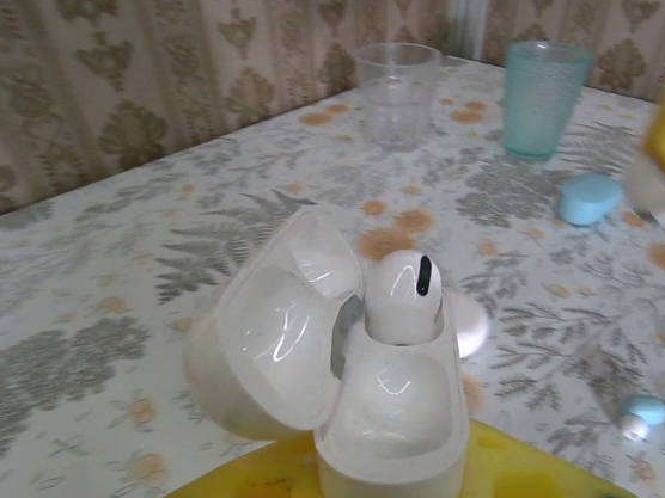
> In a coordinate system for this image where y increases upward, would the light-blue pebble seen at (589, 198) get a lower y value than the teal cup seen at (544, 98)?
yes
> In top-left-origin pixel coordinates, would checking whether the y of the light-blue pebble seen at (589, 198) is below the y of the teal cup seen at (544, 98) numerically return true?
no
